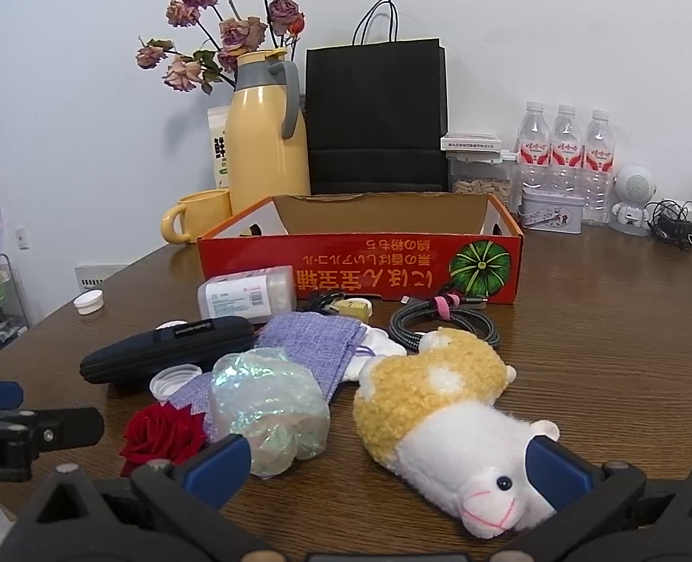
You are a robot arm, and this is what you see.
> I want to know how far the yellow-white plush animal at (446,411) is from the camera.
18.6 cm
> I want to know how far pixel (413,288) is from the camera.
40.7 cm
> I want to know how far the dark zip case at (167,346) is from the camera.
28.5 cm
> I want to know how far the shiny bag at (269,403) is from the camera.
19.8 cm
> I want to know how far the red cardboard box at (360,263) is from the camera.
40.7 cm
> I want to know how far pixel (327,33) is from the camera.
78.2 cm
